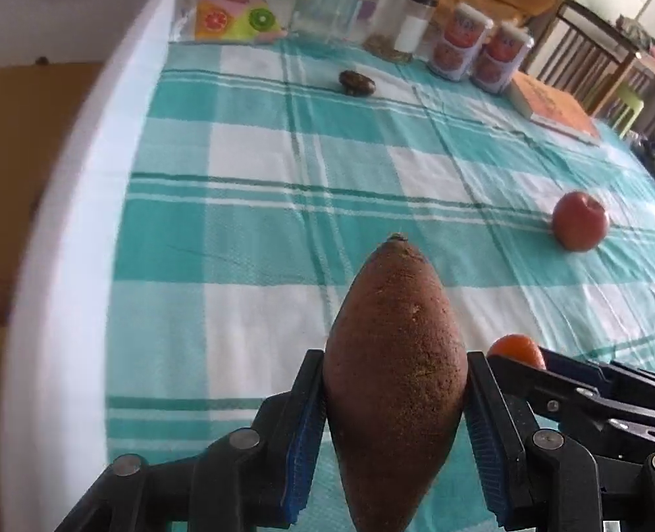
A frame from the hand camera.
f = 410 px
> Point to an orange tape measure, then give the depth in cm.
No orange tape measure in view
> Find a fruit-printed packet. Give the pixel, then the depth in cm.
(233, 16), 43.4 cm
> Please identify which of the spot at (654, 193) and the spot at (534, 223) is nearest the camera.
spot at (534, 223)
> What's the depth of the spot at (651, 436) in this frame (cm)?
9.4
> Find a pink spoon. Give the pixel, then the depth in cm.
Can't see any pink spoon
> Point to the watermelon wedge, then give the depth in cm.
Not in frame
